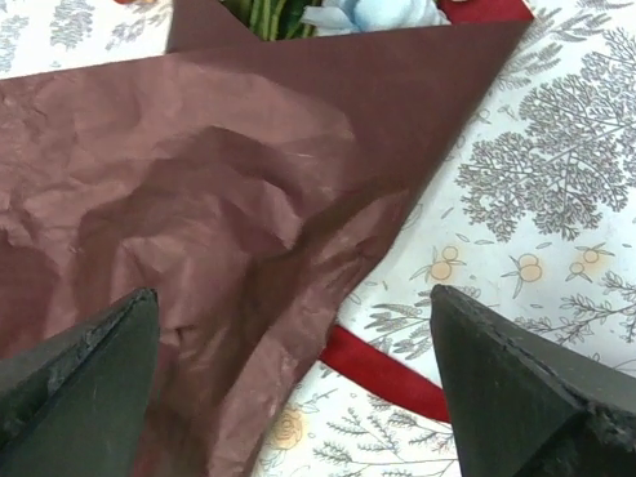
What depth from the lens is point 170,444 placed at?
12.23 inches

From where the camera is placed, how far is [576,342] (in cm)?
28.7

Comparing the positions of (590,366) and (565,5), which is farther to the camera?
(565,5)

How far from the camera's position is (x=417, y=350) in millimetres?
321

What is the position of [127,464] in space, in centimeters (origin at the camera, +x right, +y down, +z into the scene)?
(-4.2, 5.0, 12.1)

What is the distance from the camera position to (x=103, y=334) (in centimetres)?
10.6

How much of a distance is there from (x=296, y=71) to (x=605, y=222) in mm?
175

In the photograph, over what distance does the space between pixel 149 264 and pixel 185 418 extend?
0.299ft

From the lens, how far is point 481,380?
10.9 cm

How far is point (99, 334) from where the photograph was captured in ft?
0.345

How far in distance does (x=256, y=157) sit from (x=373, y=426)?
0.168 m

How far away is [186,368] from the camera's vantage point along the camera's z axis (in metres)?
0.300

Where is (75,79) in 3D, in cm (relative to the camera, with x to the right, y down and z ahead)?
(-12.7, -8.3, 28.4)

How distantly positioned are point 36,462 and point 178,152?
222 millimetres

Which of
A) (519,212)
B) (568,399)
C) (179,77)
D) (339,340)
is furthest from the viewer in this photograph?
(339,340)

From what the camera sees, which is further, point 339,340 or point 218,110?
point 339,340

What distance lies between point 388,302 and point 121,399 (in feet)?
0.755

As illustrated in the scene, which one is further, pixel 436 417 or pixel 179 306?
pixel 436 417

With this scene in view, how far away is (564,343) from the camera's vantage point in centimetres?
29.0

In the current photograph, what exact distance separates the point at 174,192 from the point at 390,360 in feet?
0.505

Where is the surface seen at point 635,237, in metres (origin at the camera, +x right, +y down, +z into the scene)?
(0.157, 0.000, 0.281)

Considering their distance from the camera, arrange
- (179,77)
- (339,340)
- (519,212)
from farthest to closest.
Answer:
1. (339,340)
2. (519,212)
3. (179,77)

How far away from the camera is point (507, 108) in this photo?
31.4 cm
